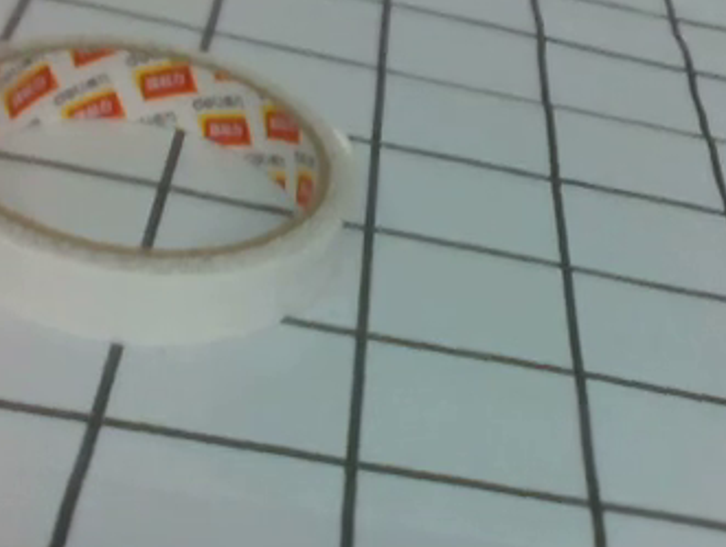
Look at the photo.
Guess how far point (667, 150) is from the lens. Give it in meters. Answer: I'd say 0.386 meters.
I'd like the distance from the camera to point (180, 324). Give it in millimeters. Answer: Around 269 millimeters.
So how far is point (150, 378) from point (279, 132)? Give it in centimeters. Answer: I get 8.6 centimeters.
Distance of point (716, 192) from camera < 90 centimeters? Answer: Yep.
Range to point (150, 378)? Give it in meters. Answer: Looks like 0.262 meters.
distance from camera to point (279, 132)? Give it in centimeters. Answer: Close to 32.5 centimeters.
